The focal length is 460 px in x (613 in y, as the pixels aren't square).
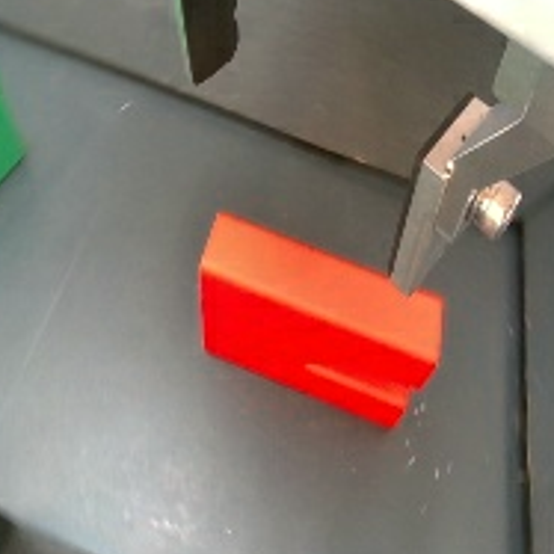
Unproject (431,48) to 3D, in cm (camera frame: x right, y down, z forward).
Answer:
(9.4, -10.4, 27.4)

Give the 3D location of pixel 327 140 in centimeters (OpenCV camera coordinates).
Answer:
(3.3, -6.7, 29.6)

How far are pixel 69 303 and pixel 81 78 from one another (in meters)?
0.134

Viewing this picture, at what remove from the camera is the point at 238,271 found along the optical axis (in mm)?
191

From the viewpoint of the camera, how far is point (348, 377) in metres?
0.217

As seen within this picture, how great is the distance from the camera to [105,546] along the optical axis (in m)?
0.204

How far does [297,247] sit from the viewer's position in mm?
198

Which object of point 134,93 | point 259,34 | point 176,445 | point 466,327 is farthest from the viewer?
point 134,93

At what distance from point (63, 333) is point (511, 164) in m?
0.217

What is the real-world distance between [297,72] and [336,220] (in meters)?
0.076

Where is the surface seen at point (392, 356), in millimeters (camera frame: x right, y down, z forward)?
(47, 24, 191)

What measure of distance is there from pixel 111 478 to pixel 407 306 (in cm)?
14.4

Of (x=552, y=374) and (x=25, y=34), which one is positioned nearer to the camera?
(x=552, y=374)

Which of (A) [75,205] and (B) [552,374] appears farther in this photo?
(A) [75,205]

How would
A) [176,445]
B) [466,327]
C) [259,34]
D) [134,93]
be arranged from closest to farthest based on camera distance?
[176,445], [466,327], [259,34], [134,93]

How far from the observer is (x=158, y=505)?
212 mm

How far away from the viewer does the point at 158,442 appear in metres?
0.223

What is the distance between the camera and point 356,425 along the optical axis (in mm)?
236

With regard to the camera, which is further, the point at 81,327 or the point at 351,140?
the point at 351,140

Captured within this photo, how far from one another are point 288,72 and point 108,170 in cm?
12.3

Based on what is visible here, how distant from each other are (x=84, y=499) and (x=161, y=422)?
4.1 centimetres

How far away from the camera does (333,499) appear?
221mm

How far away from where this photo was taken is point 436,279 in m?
0.275
